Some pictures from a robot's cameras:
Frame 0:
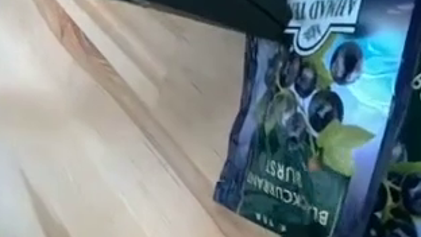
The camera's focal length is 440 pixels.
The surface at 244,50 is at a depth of 14 cm.
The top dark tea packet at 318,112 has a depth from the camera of 11 cm.
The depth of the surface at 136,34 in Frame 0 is 18 cm.
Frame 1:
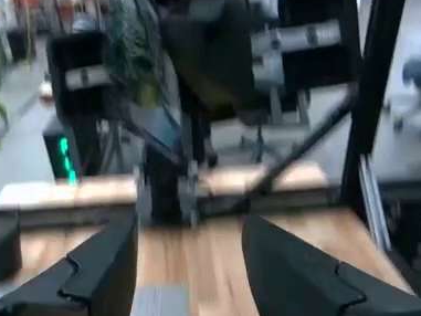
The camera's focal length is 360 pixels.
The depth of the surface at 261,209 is 73 cm.
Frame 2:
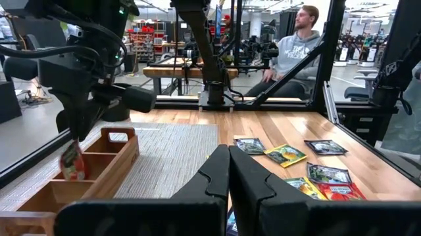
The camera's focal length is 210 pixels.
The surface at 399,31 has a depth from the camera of 69 cm.
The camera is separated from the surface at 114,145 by 45 cm.
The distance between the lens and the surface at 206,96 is 81 cm.
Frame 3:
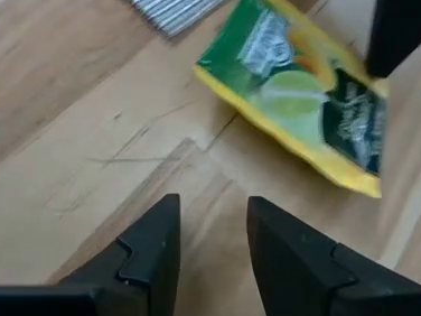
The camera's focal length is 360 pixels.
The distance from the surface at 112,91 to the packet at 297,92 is 6 cm.
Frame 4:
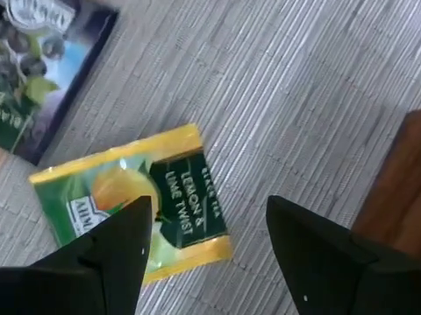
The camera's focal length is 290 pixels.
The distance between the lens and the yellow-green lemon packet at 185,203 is 13 cm.
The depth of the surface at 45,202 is 12 cm.
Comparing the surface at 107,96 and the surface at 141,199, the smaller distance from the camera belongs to the surface at 141,199.
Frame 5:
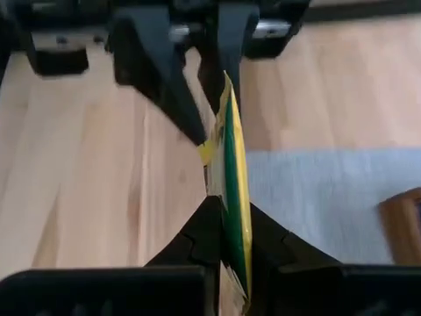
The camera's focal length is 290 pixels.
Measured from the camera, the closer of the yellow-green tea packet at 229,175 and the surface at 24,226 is the yellow-green tea packet at 229,175.
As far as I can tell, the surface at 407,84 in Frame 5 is 38 cm from the camera.
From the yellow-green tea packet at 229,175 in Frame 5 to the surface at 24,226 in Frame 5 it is 35 cm.
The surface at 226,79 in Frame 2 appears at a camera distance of 74 cm.
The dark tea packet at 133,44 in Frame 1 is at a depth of 21 cm.
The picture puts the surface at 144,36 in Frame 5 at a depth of 15 cm.
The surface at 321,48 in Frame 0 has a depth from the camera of 11 cm.
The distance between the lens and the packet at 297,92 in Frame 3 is 13 cm.
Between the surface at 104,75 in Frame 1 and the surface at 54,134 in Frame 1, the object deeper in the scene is the surface at 54,134 in Frame 1.
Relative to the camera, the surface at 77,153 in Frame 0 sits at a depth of 22 cm.
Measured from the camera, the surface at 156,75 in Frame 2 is 160 cm away.
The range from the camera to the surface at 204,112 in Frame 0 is 15 cm.
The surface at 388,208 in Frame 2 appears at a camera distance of 4 cm.
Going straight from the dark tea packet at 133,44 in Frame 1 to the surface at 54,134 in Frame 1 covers 201 cm.
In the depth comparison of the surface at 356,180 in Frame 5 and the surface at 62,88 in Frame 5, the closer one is the surface at 356,180 in Frame 5.
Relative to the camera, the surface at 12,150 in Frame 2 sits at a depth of 215 cm.
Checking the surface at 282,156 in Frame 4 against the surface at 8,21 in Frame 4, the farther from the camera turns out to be the surface at 282,156 in Frame 4.
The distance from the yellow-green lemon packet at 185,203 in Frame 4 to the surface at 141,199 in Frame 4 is 4 cm.
